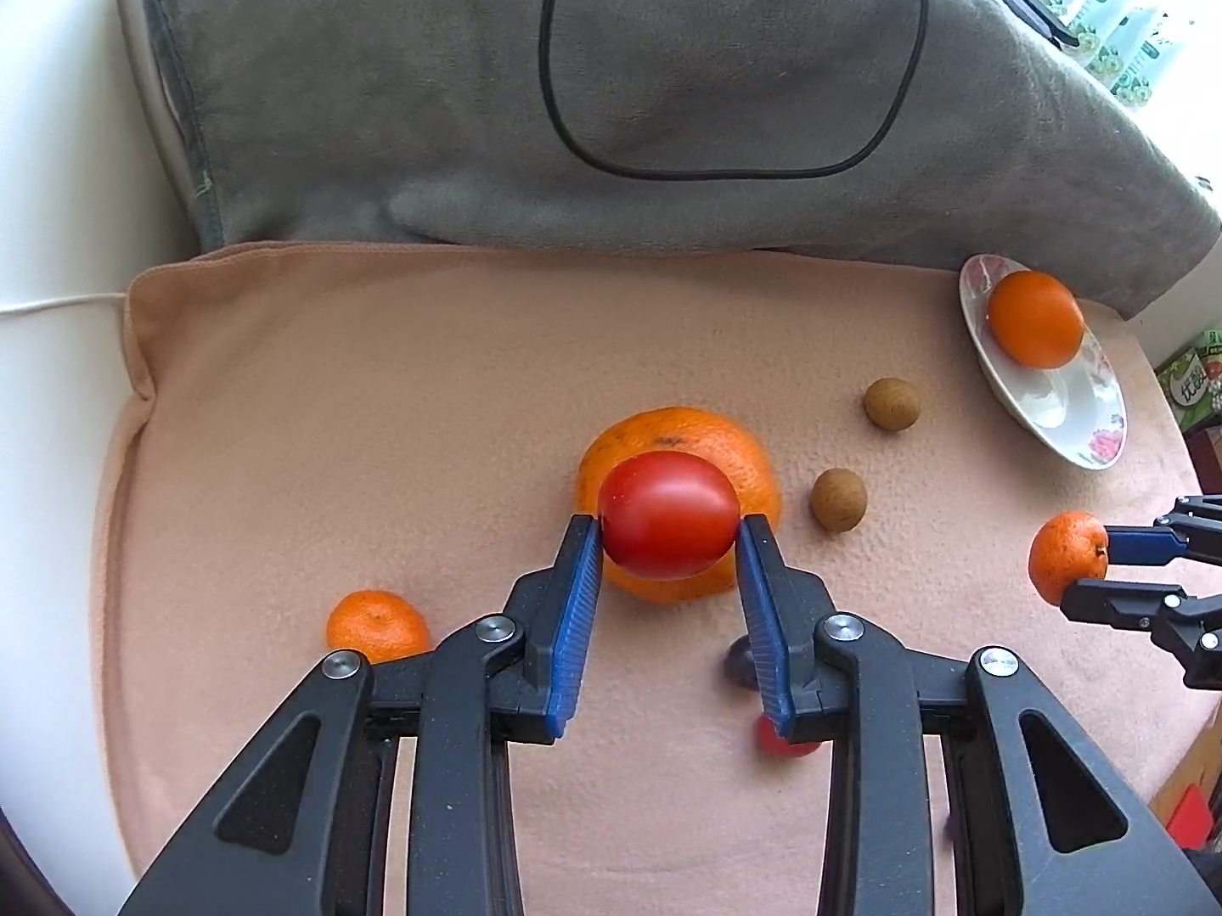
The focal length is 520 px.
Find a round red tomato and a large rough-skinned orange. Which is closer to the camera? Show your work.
Round red tomato: at (667, 507), depth ≈ 10.8 cm
Large rough-skinned orange: at (690, 430), depth ≈ 17.2 cm
Depths: 10.8 < 17.2
Answer: round red tomato
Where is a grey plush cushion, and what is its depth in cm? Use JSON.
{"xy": [346, 28], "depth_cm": 13.6}
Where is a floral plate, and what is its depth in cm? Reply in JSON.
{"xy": [1072, 407], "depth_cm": 29.9}
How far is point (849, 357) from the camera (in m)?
0.273
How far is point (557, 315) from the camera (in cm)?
24.0
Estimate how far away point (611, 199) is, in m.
0.240
